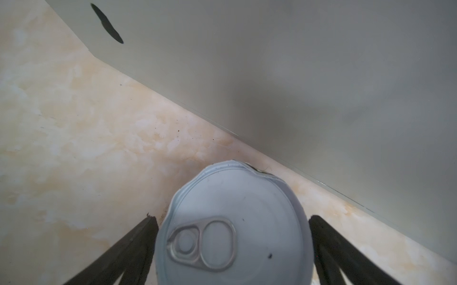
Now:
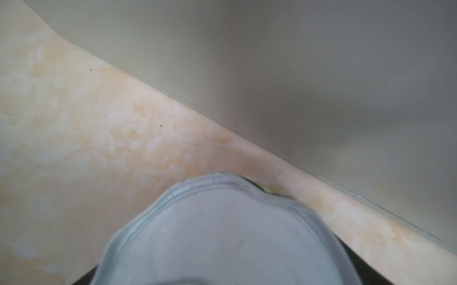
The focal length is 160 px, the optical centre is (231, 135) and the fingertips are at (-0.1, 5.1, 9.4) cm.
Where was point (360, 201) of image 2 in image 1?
[324, 188]
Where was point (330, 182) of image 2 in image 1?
[304, 174]
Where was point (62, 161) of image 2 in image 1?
[102, 156]
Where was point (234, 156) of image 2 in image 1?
[234, 154]
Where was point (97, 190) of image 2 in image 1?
[130, 179]
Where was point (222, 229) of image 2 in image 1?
[233, 189]
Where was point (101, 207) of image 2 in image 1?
[134, 191]
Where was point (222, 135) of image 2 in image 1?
[226, 138]
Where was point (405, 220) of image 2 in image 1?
[351, 199]
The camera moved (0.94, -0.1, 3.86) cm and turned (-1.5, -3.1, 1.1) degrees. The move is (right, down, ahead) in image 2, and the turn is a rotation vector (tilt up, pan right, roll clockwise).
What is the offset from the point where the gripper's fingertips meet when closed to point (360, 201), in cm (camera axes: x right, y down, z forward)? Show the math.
Match in image 1: (324, 188)
Lens distortion: small
Corrected for the turn = (324, 188) rotated by (1.5, 3.1, -1.1) degrees = (336, 183)
Shift in x = 336 - 360 = -24 px
Pixels from centre = 336 - 231 = 105 px
Depth = (focal length · move right - pixels from centre · move ahead) / shift = (160 · 0.94 - 105 · 3.86) / (-24) = (150.4 - 405.3) / (-24) = -254.9 / (-24) = 10.6 cm
Right of the camera ≈ 8.6 cm
Down from the camera ≈ 4.1 cm
From the fingertips = (right, down, depth) - fingertips = (8.6, 4.1, 10.6) - (-0.1, 5.1, 9.4) = (8.7, -1.0, 1.2) cm
Between the fingers? no
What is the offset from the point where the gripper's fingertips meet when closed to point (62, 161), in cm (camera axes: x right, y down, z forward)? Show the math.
Match in image 1: (102, 156)
Lens distortion: small
Corrected for the turn = (102, 156) rotated by (1.5, 3.1, -1.1) degrees = (116, 153)
Shift in x = 116 - 62 = 54 px
Pixels from centre = 116 - 231 = -115 px
Depth = (focal length · move right - pixels from centre · move ahead) / shift = (160 · 0.94 - (-115) · 3.86) / 54 = (150.4 - (-443.9)) / 54 = 594.3 / 54 = 11.0 cm
Right of the camera = (x - centre x) · depth / focal length = (62 - 231) · 11.0 / 160 = -11.6 cm
Down from the camera = (y - centre y) · depth / focal length = (161 - 135) · 11.0 / 160 = 1.8 cm
From the fingertips = (right, down, depth) - fingertips = (-11.6, 1.8, 11.0) - (-0.1, 5.1, 9.4) = (-11.5, -3.3, 1.6) cm
Between the fingers? no
